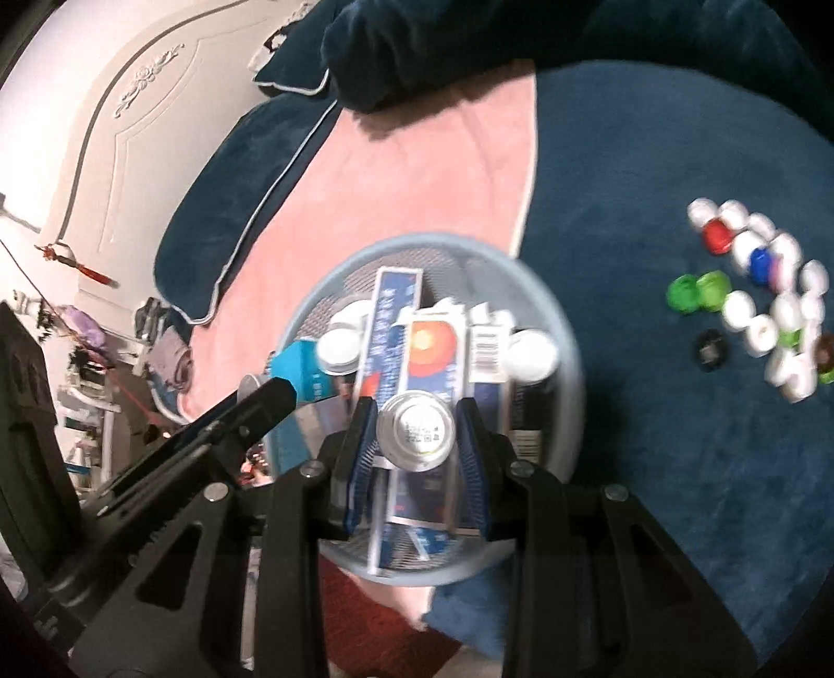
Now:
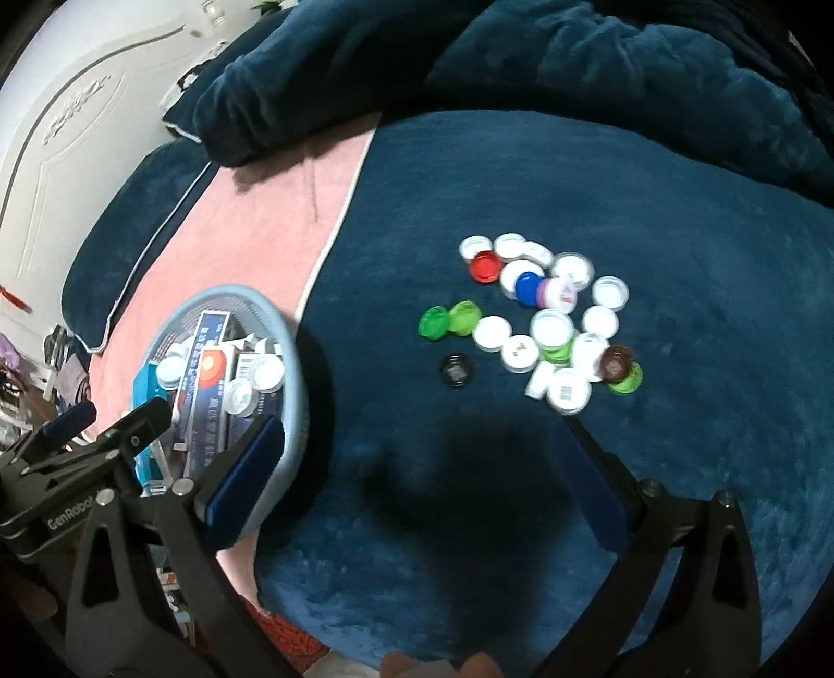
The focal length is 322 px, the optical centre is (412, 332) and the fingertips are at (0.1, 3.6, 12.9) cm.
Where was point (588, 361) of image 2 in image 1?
[809, 347]
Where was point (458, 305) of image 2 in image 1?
[706, 276]
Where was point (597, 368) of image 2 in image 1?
[813, 356]
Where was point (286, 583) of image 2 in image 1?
[475, 604]
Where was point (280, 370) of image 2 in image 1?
[551, 348]
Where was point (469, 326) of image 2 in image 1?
[720, 300]
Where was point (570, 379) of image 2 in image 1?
[798, 366]
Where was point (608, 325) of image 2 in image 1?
[819, 312]
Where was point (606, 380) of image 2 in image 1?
[818, 368]
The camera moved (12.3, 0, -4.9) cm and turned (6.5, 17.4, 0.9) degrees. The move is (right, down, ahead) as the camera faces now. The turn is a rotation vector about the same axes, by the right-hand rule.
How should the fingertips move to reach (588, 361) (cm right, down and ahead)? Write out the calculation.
Same point in image 1: (809, 347)
Lens distortion: too large to triangulate
Depth ≈ 21.4 cm
Right of the camera ≈ 13.1 cm
Down from the camera ≈ 2.1 cm
From the fingertips = (right, down, depth) - fingertips = (13.1, 2.1, 21.4) - (0.1, 3.6, 12.9) = (13.0, -1.5, 8.5) cm
Between the fingers? no
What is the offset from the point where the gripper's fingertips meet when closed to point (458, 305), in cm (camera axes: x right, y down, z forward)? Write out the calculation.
Same point in image 1: (706, 276)
Lens distortion: too large to triangulate
Depth ≈ 27.5 cm
Right of the camera = (x - centre x) * depth / focal length = (458 - 412) * 27.5 / 322 = 3.9 cm
Down from the camera = (y - centre y) * depth / focal length = (305 - 332) * 27.5 / 322 = -2.3 cm
From the fingertips = (right, down, depth) - fingertips = (3.9, -2.3, 27.5) - (0.1, 3.6, 12.9) = (3.8, -5.9, 14.6) cm
Between the fingers? no
